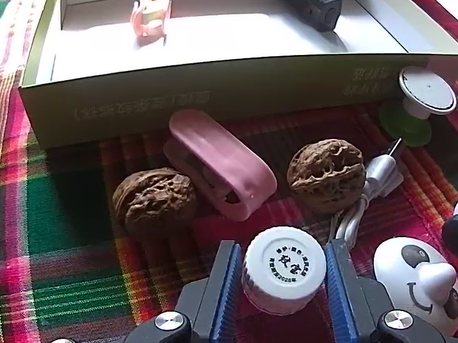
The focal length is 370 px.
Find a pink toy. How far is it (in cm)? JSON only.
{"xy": [150, 12], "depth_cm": 20.0}
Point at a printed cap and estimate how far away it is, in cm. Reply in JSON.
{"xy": [283, 275], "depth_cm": 11.1}
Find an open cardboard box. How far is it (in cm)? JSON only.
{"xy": [140, 105], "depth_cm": 14.4}
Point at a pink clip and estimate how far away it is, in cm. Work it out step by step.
Location: (222, 163)
Edges: (171, 116), (260, 206)
Size in pixels = √((260 − 171)² + (206 − 116)²) = 127 px
Real size ≈ 4.9 cm
Depth = focal length × real size ÷ size in pixels = 370 × 4.9 ÷ 127 = 14.3 cm
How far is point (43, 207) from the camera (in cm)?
12.6
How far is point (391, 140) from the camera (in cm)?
19.0
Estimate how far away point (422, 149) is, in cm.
19.0
